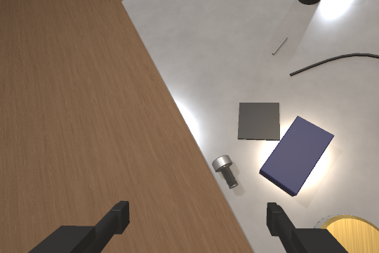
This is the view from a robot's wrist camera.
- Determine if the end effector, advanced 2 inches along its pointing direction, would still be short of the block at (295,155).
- Yes.
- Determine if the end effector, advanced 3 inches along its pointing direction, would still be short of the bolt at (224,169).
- Yes.
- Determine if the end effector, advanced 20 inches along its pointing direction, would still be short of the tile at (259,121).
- No.
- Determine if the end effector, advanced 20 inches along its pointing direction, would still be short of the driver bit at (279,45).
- No.
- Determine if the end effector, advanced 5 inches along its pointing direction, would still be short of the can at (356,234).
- No.
